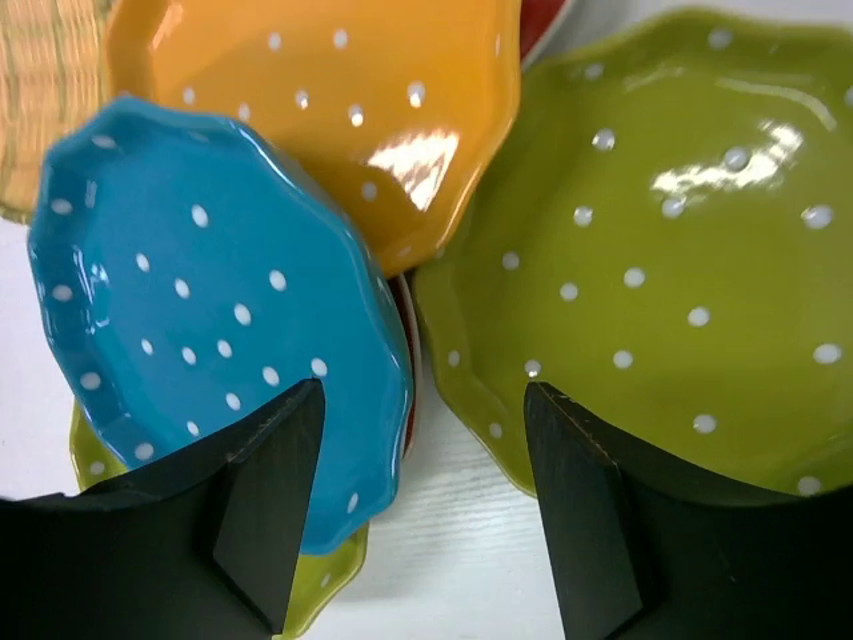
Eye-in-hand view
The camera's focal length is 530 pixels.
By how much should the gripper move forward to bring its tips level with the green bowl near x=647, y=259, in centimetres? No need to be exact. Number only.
7
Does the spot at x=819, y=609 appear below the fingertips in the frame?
yes
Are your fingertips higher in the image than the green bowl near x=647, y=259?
no
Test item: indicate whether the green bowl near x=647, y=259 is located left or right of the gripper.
right
